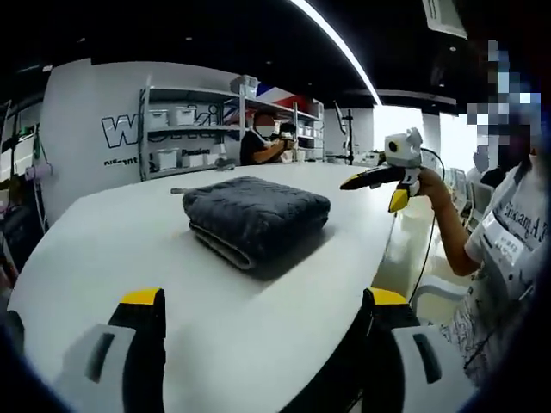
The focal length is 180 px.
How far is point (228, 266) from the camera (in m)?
0.199
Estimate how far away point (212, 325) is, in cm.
11.8
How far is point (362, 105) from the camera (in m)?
4.678
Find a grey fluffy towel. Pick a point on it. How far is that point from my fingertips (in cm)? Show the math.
Where the fingertips would meet: pixel (265, 277), depth ~ 12.4 cm
Grey fluffy towel: pixel (250, 218), depth ~ 18.3 cm
Forward = object depth - fingertip depth = 18.3 - 12.4 = 5.9 cm
Right of the fingertips ~ -1.7 cm
Down from the fingertips ~ -3.9 cm
Total distance = sqrt(forward**2 + right**2 + down**2) = sqrt(5.9**2 + (-1.7)**2 + (-3.9)**2) = 7.3 cm
